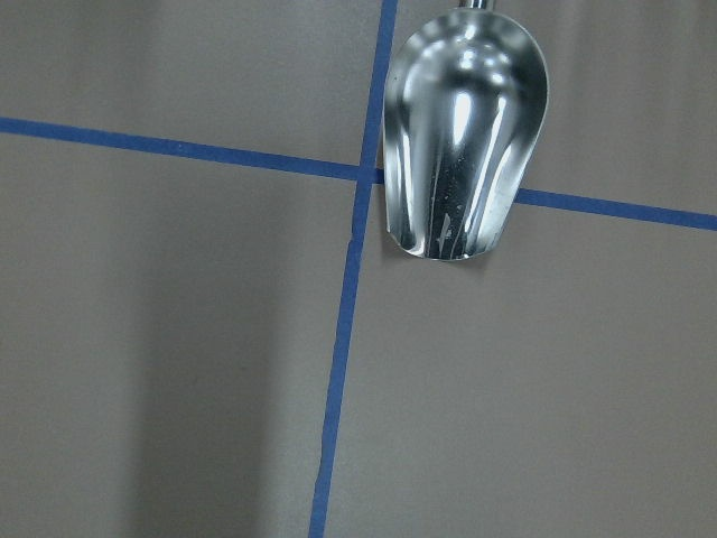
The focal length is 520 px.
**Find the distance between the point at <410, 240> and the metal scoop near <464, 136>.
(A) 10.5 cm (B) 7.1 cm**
B

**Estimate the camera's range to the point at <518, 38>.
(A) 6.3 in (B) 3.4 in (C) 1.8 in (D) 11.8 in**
D

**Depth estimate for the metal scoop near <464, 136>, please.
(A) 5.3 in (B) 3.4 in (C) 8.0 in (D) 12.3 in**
D

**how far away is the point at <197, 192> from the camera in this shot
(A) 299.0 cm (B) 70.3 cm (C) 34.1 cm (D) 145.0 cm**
C

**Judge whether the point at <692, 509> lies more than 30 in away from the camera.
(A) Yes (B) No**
B

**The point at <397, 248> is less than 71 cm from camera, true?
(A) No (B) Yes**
B

